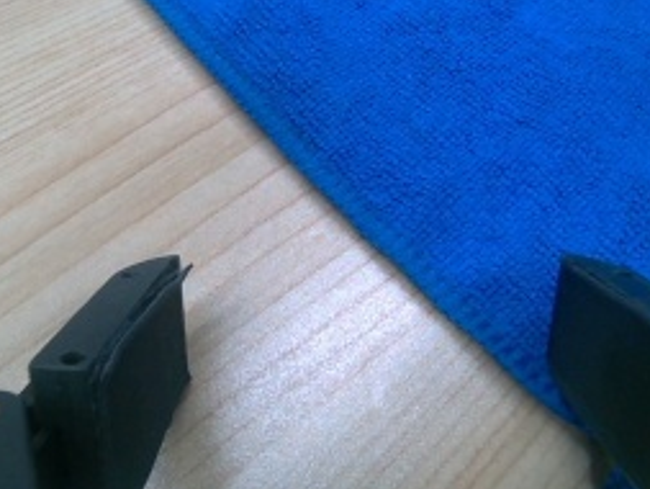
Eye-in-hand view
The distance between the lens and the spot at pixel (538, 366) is 0.11 m.
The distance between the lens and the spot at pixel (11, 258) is 0.11 m.
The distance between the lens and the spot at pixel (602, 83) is 0.14 m.
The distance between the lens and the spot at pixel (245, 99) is 0.13 m.
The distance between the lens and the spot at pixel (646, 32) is 0.14 m.
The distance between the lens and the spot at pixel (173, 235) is 0.12 m.
